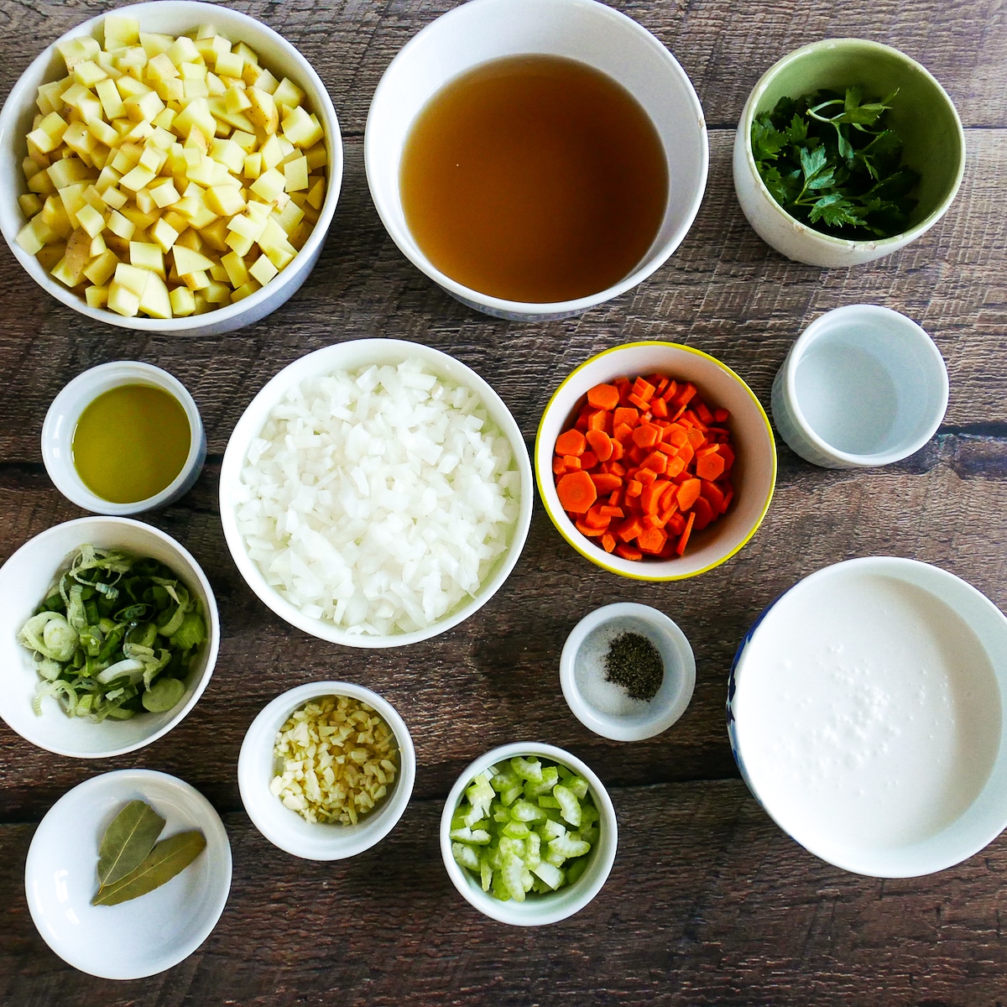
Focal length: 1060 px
The distance from the camera to the small white bowl with bay leaf at <143, 915> is 52.0cm.
In camera coordinates, the white ceramic bowl at <357, 361> has a depth of 51.5cm.
From the small white bowl with bay leaf at <143, 915> to the bowl of chopped onion at <374, 493> it is 23.9cm.
By my estimate, the yellow-rimmed bowl at <714, 396> is 52.3cm from the camera.
From where the picture was taken, the small green bowl at <905, 117> is about 52.1cm away.
The bowl of chopped onion at <374, 493> is at a depth of 49.1cm.
